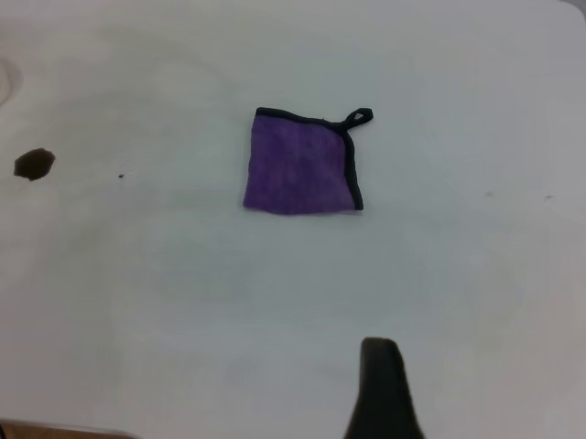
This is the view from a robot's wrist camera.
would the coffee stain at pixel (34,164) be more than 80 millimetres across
Nope.
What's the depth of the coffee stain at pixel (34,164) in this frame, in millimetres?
Somewhere near 574 millimetres.
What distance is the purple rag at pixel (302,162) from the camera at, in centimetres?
56.2 centimetres or so.
